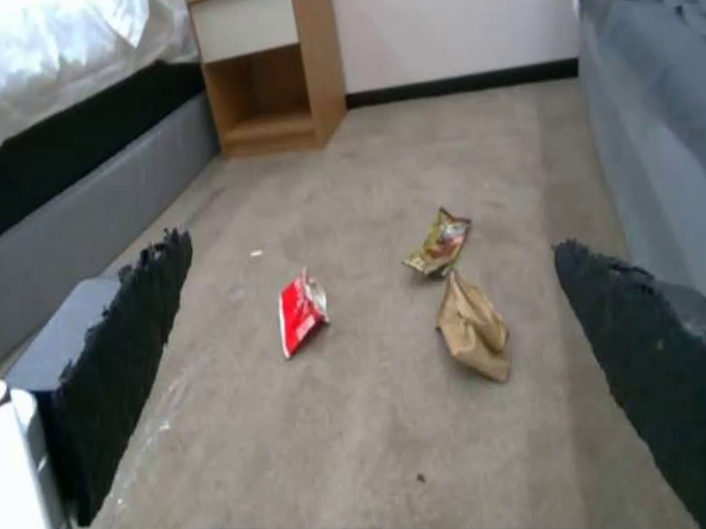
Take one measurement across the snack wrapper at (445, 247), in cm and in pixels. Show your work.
Actual size ≈ 7.2 cm
Endpoints: (428, 236), (458, 255)
Apparent size = √((458 - 428)² + (255 - 236)²) = 36 px
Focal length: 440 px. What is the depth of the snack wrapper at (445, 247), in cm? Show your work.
Distance = focal length × actual size / apparent size = 440 × 7.2 / 36 = 88.0 cm
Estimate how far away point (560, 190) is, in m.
0.989
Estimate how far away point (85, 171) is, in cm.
118.3
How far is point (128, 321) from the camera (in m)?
0.088
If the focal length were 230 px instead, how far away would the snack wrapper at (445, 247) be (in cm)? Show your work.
Distance = focal length × actual size / apparent size = 230 × 7.2 / 36 = 46.0 cm
